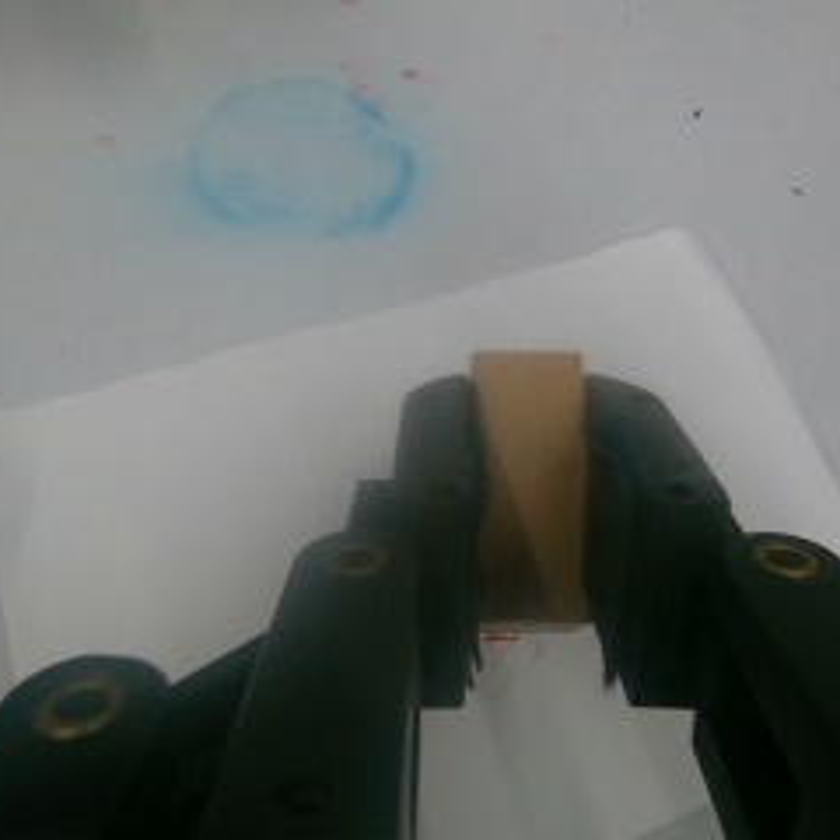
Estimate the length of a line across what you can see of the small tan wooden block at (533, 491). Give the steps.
Physical size ≈ 3.6 cm
Edge pixels: (528, 353), (538, 626)
Size in pixels = √((538 − 528)² + (626 − 353)²) = 273 px
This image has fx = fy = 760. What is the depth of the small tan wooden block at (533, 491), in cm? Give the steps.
Depth = focal length × physical size ÷ size in pixels = 760 × 3.6 ÷ 273 = 10.0 cm
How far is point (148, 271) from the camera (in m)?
0.151
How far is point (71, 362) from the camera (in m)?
0.141
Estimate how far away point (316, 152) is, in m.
0.168
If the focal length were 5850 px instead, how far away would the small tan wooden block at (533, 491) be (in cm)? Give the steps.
Depth = focal length × physical size ÷ size in pixels = 5850 × 3.6 ÷ 273 = 77.1 cm
